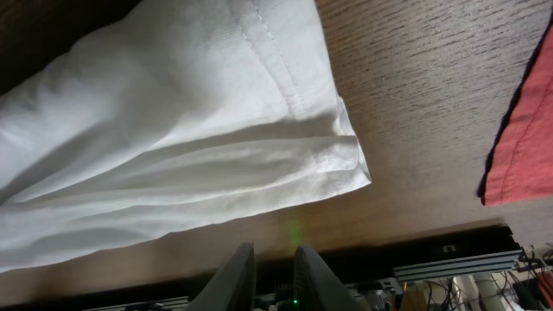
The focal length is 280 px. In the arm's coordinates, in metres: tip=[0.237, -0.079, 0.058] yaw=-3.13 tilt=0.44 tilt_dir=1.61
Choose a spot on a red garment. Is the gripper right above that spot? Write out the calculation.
Red garment: pixel (519, 180)
Where the gripper would land: (273, 128)
Gap right in the image ≈ 0.154 m
Gap up in the image ≈ -0.048 m
Image right, in the arm's axes = (cos(yaw), sin(yaw)) = (cos(-3.13), sin(-3.13)) = (-1.000, -0.012)
Image up, in the arm's axes = (-sin(yaw), cos(yaw)) = (0.012, -1.000)
Move = gap right * image right + gap up * image up = 0.154 * (-1.000, -0.012) + (-0.048) * (0.012, -1.000) = (-0.155, 0.046) m
Target = tip + move = (0.237, -0.079) + (-0.155, 0.046) = (0.082, -0.033) m
Length of the move = sqrt((-0.155)^2 + 0.046^2) = 0.162 m
Lined up (within 0.02 m)? 0.162 >= 0.02, so no
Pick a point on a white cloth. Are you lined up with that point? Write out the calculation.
White cloth: pixel (177, 132)
Where the gripper would land: (273, 128)
Gap right in the image ≈ -0.044 m
Gap up in the image ≈ 0.003 m
Image right, in the arm's axes = (cos(yaw), sin(yaw)) = (cos(-3.13), sin(-3.13)) = (-1.000, -0.012)
Image up, in the arm's axes = (-sin(yaw), cos(yaw)) = (0.012, -1.000)
Move = gap right * image right + gap up * image up = -0.044 * (-1.000, -0.012) + 0.003 * (0.012, -1.000) = (0.044, -0.002) m
Target = tip + move = (0.237, -0.079) + (0.044, -0.002) = (0.281, -0.081) m
Length of the move = sqrt(0.044^2 + (-0.002)^2) = 0.044 m
Lined up (within 0.02 m)? 0.044 >= 0.02, so no
